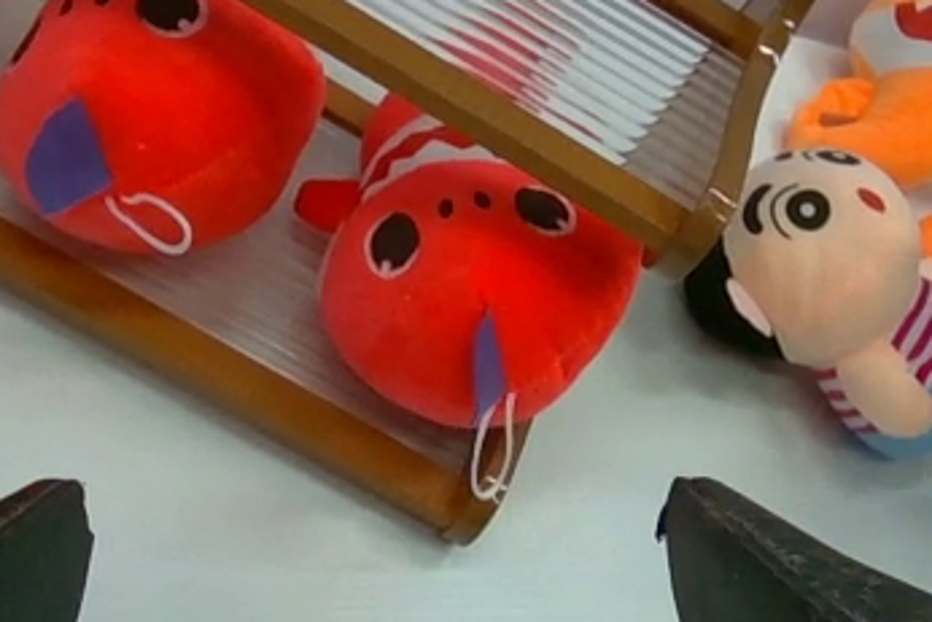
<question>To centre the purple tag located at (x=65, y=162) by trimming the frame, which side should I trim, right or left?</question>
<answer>Right</answer>
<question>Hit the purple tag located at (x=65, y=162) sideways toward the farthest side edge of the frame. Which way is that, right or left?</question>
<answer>Right</answer>
